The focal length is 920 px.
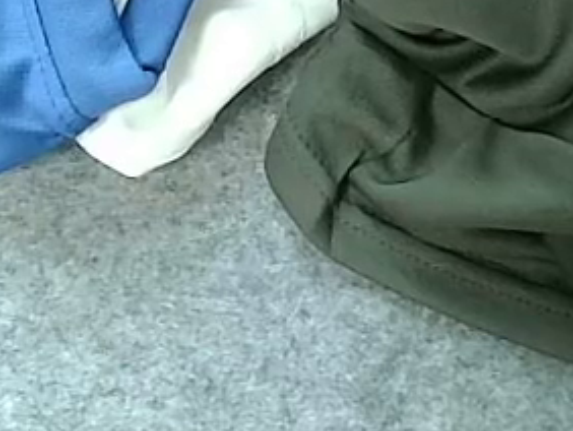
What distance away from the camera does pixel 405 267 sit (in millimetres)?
244

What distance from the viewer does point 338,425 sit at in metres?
0.251

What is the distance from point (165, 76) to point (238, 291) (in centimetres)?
6.3

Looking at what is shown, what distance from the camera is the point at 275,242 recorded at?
257 mm

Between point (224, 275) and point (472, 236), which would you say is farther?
point (224, 275)

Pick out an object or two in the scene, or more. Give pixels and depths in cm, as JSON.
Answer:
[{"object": "white cloth", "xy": [208, 43], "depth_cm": 23.9}]

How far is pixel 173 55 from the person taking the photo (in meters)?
0.237

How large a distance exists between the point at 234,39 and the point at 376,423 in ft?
0.358

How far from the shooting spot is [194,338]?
0.848ft

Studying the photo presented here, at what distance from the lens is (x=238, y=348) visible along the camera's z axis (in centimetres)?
25.6

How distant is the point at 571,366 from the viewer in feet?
0.794

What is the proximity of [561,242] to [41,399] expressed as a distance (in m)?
0.151

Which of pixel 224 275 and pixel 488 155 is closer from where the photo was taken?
pixel 488 155

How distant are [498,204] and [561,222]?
0.048 ft

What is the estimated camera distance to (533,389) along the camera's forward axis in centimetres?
24.3

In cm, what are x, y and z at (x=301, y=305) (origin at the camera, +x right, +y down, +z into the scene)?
(0.4, 2.5, 25.4)

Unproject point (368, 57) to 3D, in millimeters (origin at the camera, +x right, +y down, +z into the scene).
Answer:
(21, -39, 237)
